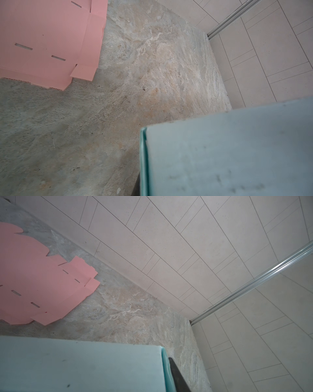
Operator: Looking at this photo, what's the depth of the flat pink cardboard cutout at pixel (34, 289)? Roughly is fine.
Robot: Measured from the camera, the flat pink cardboard cutout at pixel (34, 289) is 29 centimeters away.
Operator: How far is the flat pink cardboard cutout at pixel (34, 289) laterally from where the fingertips are? Roughly is fine.
Robot: In the left-right direction, the flat pink cardboard cutout at pixel (34, 289) is displaced from the claw by 31 centimeters to the left.
